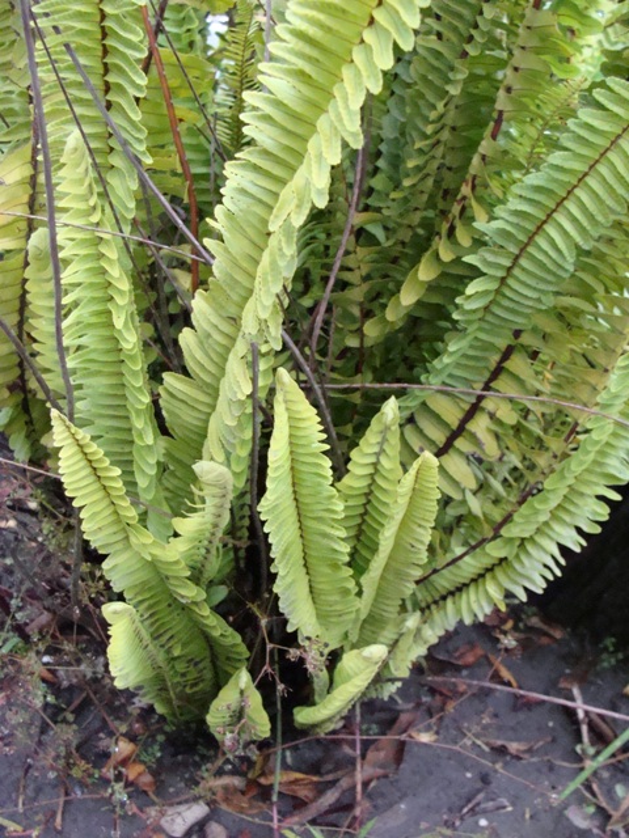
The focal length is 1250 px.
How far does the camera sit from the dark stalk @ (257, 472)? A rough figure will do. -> 104 centimeters, roughly.
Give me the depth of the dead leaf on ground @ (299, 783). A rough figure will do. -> It's roughly 113 centimeters from the lens.
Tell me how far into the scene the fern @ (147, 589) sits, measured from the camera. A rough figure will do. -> Its depth is about 98 centimeters.
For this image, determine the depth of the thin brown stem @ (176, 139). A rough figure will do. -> The thin brown stem @ (176, 139) sits about 99 centimeters away.
